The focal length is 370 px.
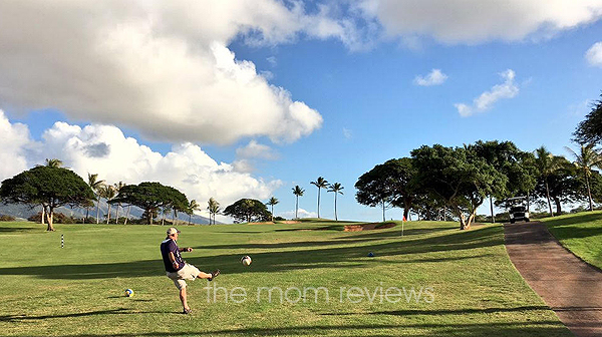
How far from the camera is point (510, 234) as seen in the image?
27375mm

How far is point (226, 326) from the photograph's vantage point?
859cm

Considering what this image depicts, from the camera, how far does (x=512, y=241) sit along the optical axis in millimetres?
24047

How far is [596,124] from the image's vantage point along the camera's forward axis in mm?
25547

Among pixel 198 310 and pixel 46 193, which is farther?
pixel 46 193

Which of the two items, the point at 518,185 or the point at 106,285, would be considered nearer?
the point at 106,285

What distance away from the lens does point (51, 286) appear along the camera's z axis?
50.7 ft

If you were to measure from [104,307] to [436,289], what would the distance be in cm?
1063

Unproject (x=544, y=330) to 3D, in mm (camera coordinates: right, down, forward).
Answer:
(5619, 3742, 8633)

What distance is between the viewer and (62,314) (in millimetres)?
10172

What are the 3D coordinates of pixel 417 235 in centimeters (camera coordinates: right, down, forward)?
(1206, 688, 3856)

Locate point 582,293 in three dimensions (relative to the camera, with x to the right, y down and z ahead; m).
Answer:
(9.19, 4.08, 12.21)

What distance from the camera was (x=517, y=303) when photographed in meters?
11.0

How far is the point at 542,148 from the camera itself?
6819 centimetres

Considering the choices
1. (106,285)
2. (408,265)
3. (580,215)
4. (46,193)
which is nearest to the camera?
(106,285)

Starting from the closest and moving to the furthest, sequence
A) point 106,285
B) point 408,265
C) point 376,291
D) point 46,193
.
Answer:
point 376,291
point 106,285
point 408,265
point 46,193

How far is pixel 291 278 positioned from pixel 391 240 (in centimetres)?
2191

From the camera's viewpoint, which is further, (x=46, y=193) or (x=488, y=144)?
(x=46, y=193)

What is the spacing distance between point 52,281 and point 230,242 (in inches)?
979

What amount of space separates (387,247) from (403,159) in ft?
179

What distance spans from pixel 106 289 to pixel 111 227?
194ft

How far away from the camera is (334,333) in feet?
26.7

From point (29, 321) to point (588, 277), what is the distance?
740 inches
